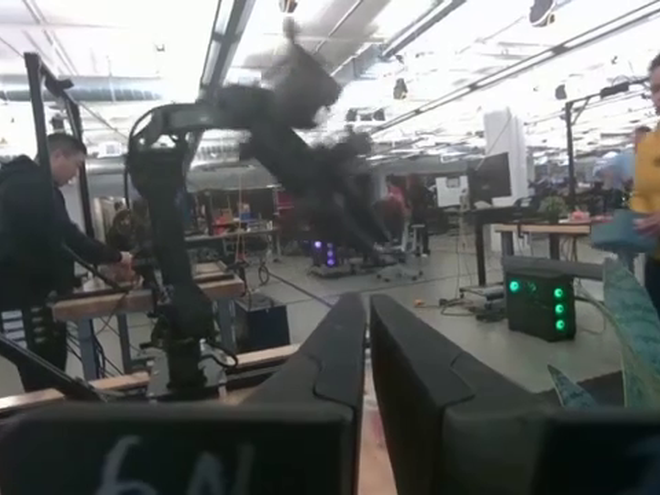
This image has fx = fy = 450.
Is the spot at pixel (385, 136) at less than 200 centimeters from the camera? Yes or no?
No.

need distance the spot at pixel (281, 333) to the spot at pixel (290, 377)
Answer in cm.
271.7 centimeters.

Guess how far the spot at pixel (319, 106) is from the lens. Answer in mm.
522 millimeters.

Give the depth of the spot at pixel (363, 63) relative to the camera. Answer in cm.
502.5 centimeters.

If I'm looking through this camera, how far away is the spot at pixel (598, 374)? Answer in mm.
2325 millimeters.

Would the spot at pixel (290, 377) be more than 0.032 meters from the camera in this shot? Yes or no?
Yes.

